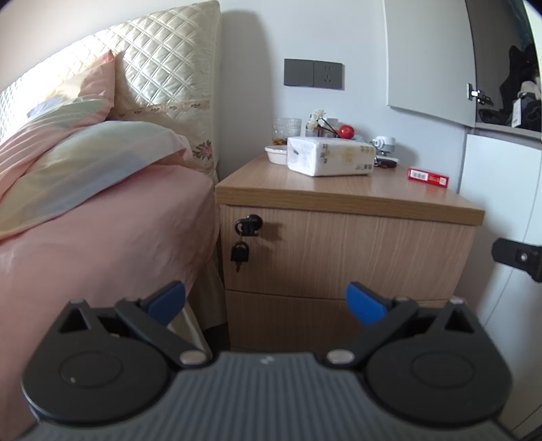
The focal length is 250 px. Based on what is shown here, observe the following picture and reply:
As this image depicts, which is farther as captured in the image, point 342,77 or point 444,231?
point 342,77

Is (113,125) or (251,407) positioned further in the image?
(113,125)

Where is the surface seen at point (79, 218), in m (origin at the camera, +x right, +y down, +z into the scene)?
(-0.241, -0.008, 0.253)

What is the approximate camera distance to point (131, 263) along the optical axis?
0.276 meters

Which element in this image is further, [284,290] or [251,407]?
[284,290]

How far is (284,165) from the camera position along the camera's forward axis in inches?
18.74

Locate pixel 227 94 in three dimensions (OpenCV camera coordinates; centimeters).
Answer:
(-12.3, -39.1, 67.1)

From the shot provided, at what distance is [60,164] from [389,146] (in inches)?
29.47

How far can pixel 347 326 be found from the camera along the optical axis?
0.386m

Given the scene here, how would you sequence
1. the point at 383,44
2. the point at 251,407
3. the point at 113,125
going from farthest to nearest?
the point at 383,44 → the point at 113,125 → the point at 251,407

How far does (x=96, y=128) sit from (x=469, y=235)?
65.3cm

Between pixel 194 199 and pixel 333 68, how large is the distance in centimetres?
54.8

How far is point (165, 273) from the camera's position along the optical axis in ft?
1.143

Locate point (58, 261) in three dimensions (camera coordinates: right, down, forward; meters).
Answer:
(-0.217, 0.038, 0.188)

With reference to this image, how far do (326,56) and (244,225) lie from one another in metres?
0.607

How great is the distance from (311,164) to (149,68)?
52.9 centimetres

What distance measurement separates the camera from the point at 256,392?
44 mm

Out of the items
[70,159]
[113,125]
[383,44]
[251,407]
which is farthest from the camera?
[383,44]

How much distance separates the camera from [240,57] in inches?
24.58

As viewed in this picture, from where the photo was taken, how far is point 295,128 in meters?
0.579

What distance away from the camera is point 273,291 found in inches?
14.82

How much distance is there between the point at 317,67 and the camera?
2.031ft

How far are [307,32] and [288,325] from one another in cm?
76.8
